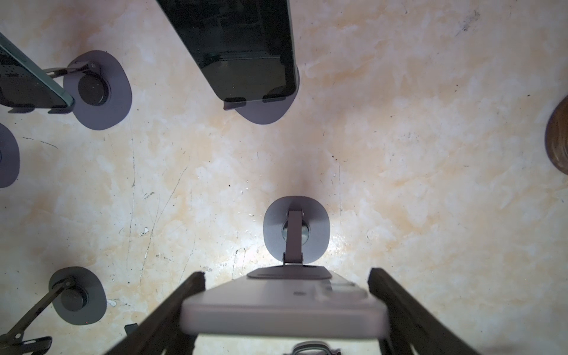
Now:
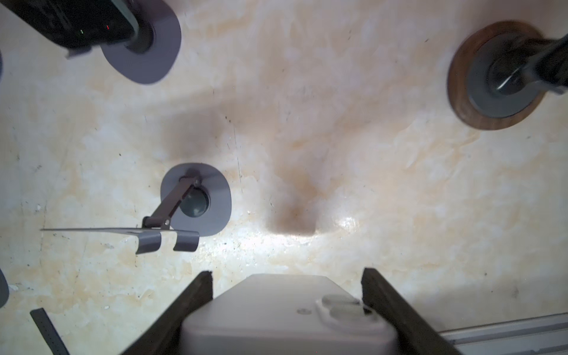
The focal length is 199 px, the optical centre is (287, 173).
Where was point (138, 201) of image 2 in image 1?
[241, 228]
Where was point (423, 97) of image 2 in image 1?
[521, 145]
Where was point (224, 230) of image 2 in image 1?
[320, 259]
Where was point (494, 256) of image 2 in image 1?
out of view
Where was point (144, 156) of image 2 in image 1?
[251, 188]
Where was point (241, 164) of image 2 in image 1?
[342, 199]
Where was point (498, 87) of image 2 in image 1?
out of view
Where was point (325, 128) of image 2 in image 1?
[426, 169]
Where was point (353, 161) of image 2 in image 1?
[450, 201]
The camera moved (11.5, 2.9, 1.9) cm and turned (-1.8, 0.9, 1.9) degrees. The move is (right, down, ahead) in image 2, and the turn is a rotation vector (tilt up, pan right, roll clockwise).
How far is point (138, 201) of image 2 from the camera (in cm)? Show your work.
Match in image 1: (241, 228)
Lens distortion: small
Without the rotation = (241, 228) rotated by (1.8, -0.9, -1.9) degrees = (240, 223)
Shift in x = 240 - 138 = 102 px
Pixels from centre = 240 - 287 = -47 px
Depth = (focal length · move right - pixels from centre · move ahead) / shift = (199 · 11.5 - (-47) · 1.9) / 102 = (2288.5 - (-89.3)) / 102 = 2377.8 / 102 = 23.3 cm
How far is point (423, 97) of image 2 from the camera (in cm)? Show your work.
Match in image 1: (521, 145)
Lens distortion: small
Without the rotation = (521, 145) rotated by (1.8, -0.9, -1.9) degrees = (514, 132)
Shift in x = 514 - 423 = 91 px
Pixels from centre = 514 - 287 = 227 px
Depth = (focal length · move right - pixels from centre · move ahead) / shift = (199 · 11.5 - 227 · 1.9) / 91 = (2288.5 - 431.3) / 91 = 1857.2 / 91 = 20.4 cm
